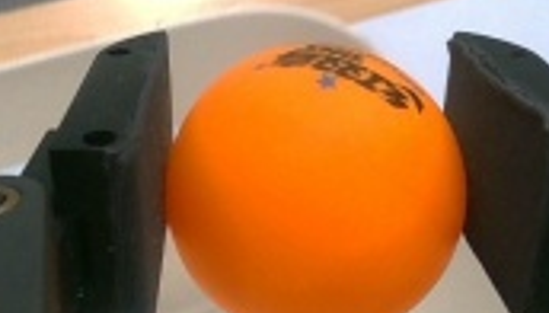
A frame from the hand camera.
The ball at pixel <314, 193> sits 0.093 metres from the camera.
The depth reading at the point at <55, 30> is 0.409 metres.
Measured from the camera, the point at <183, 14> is 0.423 metres away.
